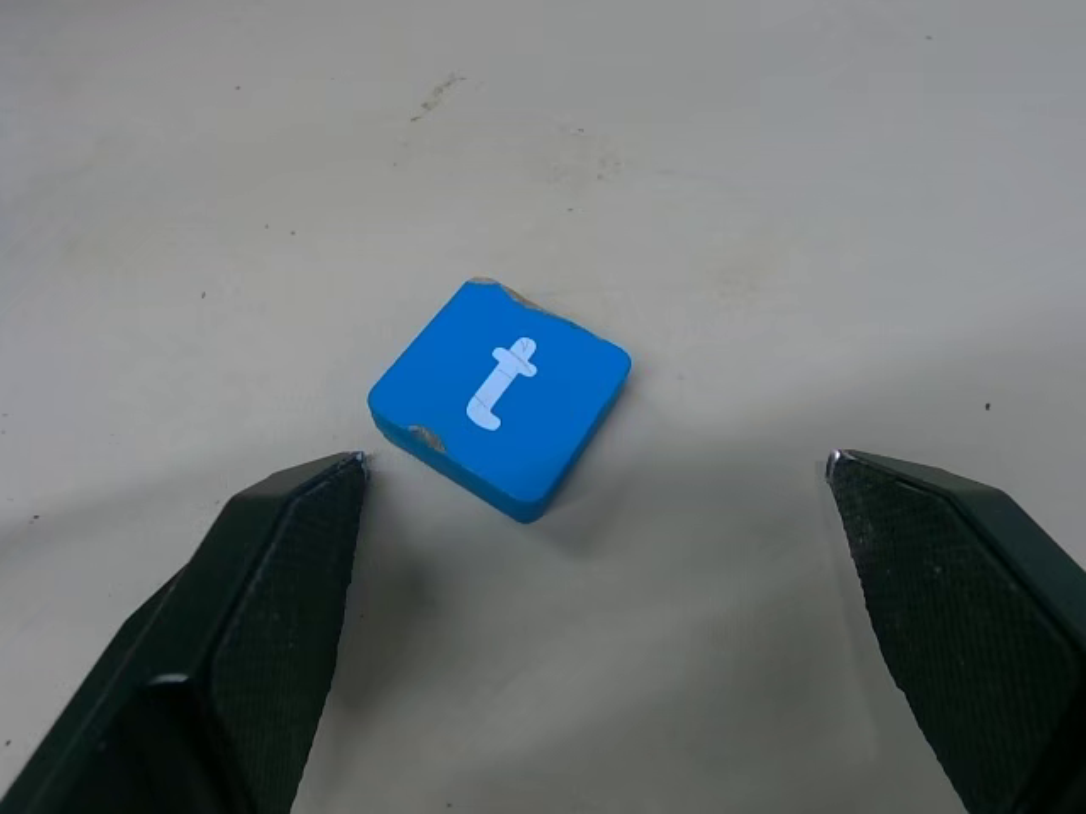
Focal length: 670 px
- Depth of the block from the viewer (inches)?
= 4.0
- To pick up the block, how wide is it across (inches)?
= 1.2
